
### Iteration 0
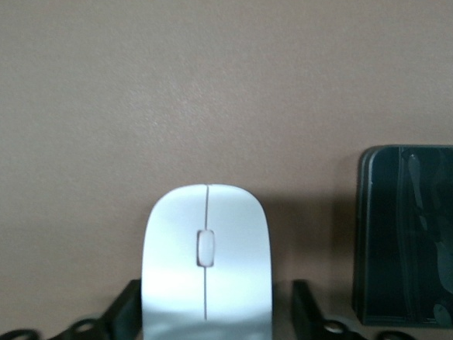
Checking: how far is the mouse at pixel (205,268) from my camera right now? 0.133 m

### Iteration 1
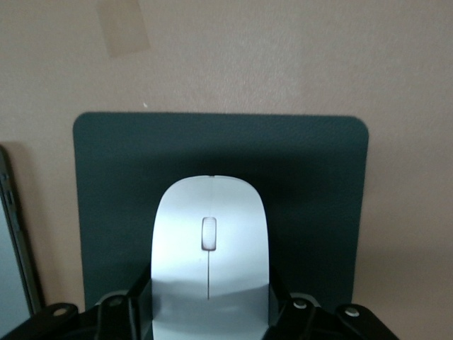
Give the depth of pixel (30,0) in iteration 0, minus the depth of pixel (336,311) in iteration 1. 0.052 m

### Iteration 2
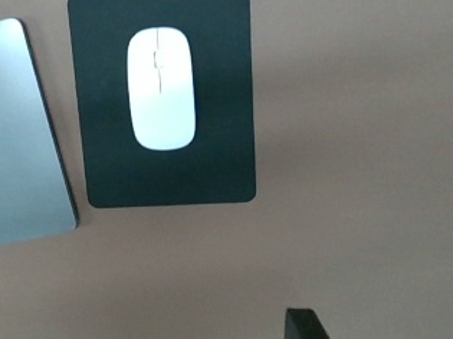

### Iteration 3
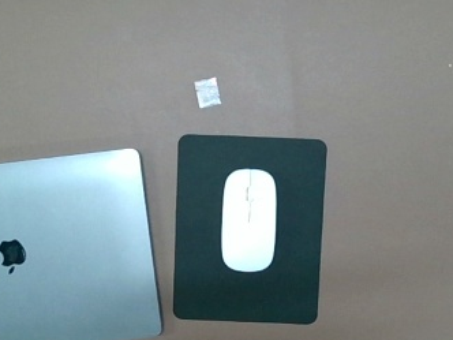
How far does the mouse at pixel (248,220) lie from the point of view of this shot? 0.588 m
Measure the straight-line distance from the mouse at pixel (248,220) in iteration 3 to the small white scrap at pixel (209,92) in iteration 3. 0.148 m
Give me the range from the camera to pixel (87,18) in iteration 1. 0.148 m
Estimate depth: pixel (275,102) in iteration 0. 0.152 m
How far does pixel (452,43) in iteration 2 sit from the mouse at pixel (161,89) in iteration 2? 0.264 m
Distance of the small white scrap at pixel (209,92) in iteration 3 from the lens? 0.589 m
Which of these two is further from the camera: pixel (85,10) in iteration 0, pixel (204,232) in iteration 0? Pixel (85,10) in iteration 0
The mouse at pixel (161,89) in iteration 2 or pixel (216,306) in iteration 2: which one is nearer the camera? The mouse at pixel (161,89) in iteration 2
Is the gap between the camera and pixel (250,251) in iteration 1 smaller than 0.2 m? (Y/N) Y
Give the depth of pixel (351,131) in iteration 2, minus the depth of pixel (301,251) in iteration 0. 0.384 m
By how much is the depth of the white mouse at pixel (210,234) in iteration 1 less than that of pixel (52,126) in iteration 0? 0.022 m
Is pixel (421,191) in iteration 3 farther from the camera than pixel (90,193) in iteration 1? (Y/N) Y
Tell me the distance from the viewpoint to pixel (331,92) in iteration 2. 0.524 m
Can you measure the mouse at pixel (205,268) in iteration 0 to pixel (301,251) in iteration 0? 0.052 m
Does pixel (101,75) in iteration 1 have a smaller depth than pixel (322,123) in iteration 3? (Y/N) Y
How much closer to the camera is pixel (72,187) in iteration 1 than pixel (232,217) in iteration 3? 0.425 m
